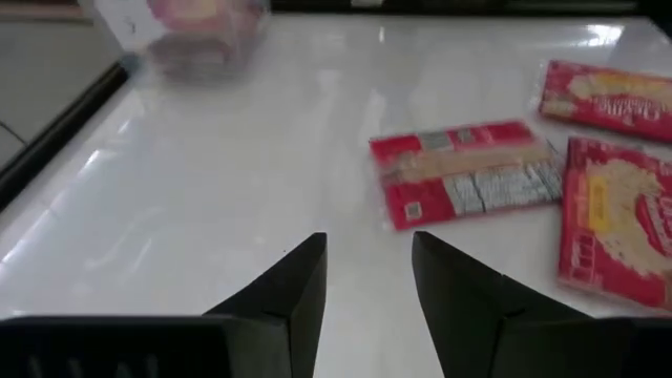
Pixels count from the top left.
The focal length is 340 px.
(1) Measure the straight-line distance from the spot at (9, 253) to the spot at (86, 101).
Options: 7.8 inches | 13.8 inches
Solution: 7.8 inches
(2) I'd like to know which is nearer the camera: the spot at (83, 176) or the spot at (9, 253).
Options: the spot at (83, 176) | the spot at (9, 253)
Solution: the spot at (9, 253)
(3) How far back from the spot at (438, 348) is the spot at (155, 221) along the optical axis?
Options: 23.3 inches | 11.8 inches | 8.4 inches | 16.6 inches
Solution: 8.4 inches
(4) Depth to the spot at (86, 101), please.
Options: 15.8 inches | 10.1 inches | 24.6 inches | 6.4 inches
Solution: 15.8 inches
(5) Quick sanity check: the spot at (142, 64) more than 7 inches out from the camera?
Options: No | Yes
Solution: Yes
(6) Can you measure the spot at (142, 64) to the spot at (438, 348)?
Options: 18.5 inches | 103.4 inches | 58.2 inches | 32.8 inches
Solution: 18.5 inches
